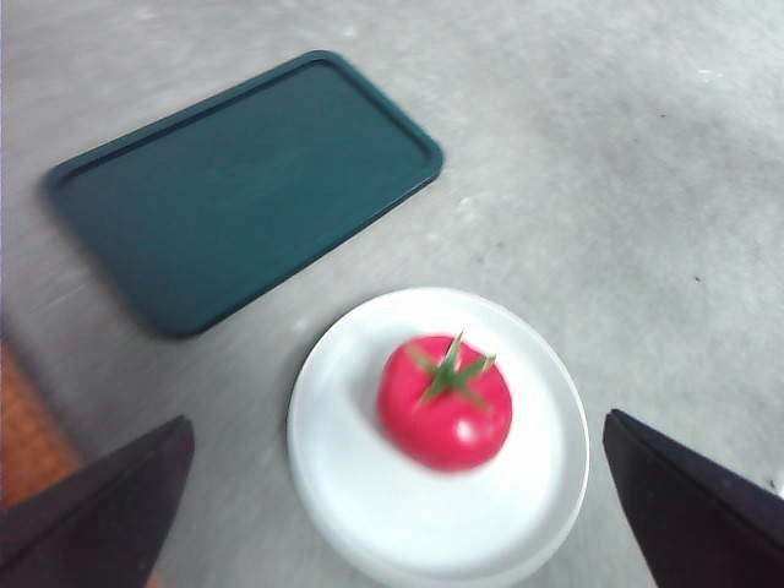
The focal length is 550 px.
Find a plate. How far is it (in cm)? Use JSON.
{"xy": [414, 526], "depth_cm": 32.6}
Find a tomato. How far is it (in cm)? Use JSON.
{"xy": [445, 401], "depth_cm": 30.0}
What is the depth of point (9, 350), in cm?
33.3
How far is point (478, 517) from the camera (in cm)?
33.5
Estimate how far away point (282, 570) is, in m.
0.307
